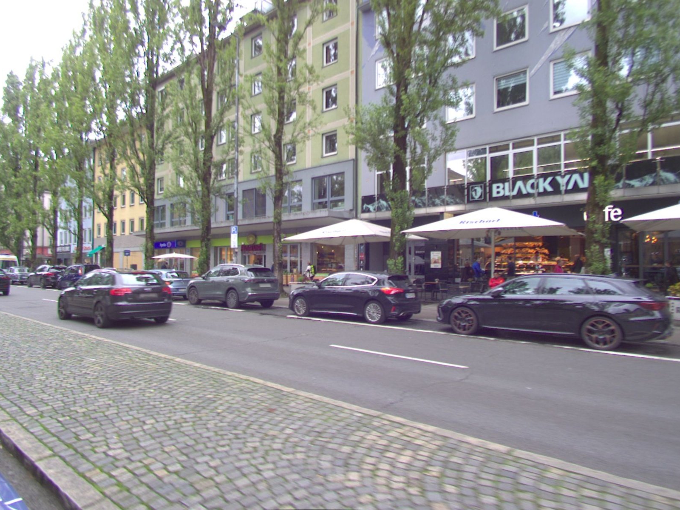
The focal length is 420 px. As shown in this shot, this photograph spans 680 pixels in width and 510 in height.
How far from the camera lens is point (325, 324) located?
38.4 ft

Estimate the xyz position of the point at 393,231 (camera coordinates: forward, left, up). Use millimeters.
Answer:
(20285, -2498, 1086)

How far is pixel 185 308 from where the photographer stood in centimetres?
951

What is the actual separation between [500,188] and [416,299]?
955cm

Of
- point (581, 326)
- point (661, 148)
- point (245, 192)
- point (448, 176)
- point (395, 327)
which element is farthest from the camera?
point (245, 192)

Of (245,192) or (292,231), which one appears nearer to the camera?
(292,231)

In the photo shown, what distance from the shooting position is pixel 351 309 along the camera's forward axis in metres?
12.0

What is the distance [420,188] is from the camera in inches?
679

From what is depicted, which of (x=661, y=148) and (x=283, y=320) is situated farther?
(x=661, y=148)

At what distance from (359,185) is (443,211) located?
6.42 meters

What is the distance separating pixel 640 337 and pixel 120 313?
10.5 meters

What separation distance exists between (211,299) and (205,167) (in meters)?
12.9

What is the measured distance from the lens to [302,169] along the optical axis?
28.6 meters

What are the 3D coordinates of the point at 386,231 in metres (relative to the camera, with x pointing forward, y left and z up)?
(19.62, -2.13, 1.06)

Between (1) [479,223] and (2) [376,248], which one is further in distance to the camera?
(2) [376,248]

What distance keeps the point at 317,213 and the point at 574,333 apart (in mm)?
20246

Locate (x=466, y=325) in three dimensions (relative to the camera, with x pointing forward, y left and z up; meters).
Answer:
(9.93, -2.90, -1.58)

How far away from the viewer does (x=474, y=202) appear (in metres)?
19.7

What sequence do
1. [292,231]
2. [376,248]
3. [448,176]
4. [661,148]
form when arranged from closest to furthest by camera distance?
[661,148] → [448,176] → [376,248] → [292,231]

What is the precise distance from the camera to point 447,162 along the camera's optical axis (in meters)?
22.3

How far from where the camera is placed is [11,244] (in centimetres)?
5118

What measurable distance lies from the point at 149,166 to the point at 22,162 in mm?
36451

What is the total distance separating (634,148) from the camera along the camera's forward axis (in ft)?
42.2
